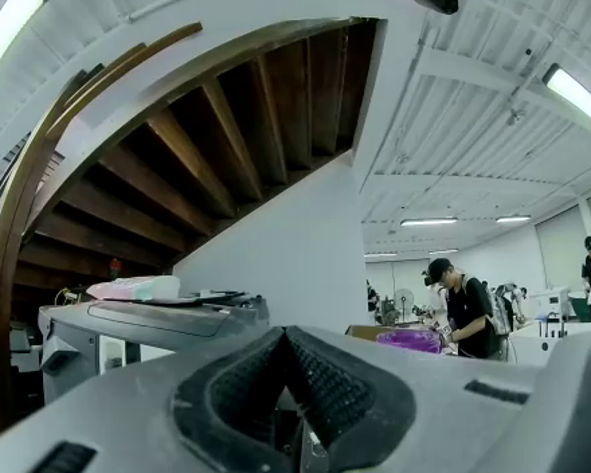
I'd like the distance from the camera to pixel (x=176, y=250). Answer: 5.5 feet
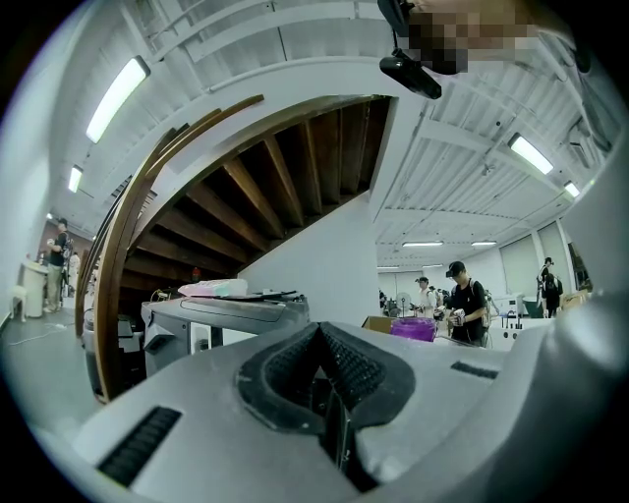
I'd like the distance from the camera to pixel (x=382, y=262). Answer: 14.6 feet
